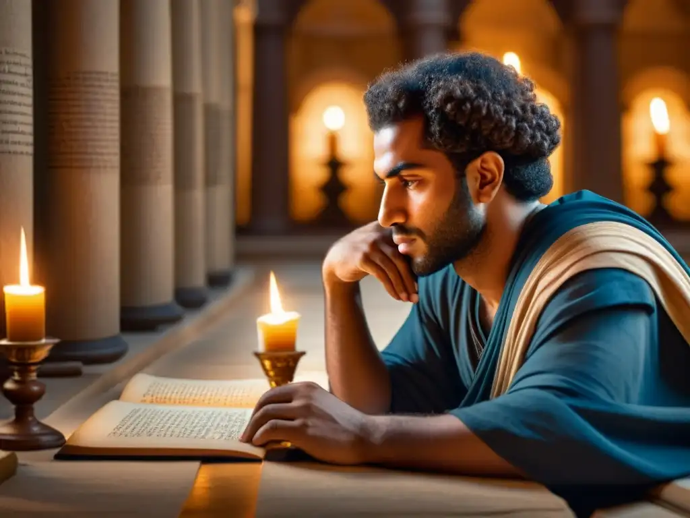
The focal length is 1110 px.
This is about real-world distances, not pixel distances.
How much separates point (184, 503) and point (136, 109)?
505 centimetres

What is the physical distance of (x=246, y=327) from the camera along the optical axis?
823 cm

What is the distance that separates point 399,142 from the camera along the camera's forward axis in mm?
2980

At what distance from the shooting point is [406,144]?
2975 mm

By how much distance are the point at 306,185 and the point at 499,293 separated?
15.7m

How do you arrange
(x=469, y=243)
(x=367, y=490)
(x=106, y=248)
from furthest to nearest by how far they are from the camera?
(x=106, y=248), (x=469, y=243), (x=367, y=490)

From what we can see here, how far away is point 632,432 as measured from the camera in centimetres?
262

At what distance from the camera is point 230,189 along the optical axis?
12320mm

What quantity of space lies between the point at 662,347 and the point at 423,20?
42.4 ft

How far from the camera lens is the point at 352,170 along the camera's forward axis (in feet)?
62.0

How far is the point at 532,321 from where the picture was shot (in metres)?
2.81

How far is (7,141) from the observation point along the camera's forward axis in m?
4.89

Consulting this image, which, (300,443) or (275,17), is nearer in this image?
(300,443)

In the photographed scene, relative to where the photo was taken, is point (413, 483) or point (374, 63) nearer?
point (413, 483)

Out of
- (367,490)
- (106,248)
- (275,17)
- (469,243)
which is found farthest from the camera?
(275,17)

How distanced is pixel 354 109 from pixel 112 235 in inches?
528

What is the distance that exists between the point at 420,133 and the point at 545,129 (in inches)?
15.2

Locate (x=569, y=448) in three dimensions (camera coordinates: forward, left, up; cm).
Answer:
(252, -51, -43)

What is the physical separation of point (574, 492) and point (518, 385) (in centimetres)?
28

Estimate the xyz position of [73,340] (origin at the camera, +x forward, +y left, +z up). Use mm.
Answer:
(5848, 1432, -431)

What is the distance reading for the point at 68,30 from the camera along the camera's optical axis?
577 centimetres

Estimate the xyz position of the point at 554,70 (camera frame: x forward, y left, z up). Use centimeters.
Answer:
(1866, -353, 316)
